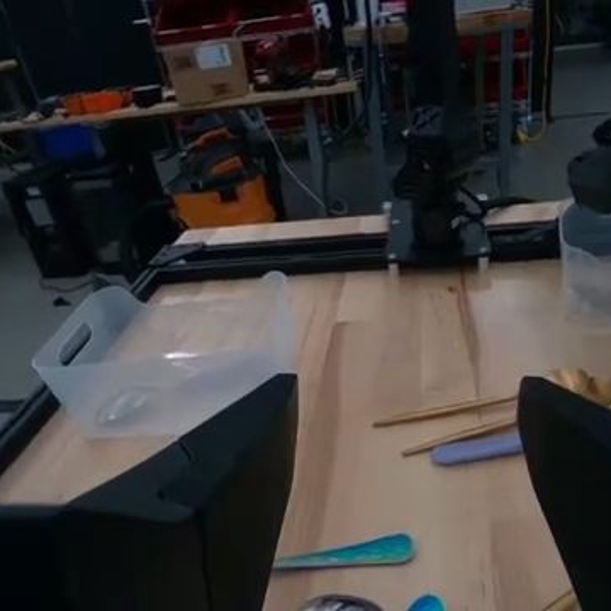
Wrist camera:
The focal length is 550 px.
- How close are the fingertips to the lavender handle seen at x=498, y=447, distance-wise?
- I estimate 12.5in.
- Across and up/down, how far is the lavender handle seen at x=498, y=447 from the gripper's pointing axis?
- It's 3.3in to the right and 7.0in down in the gripper's frame.
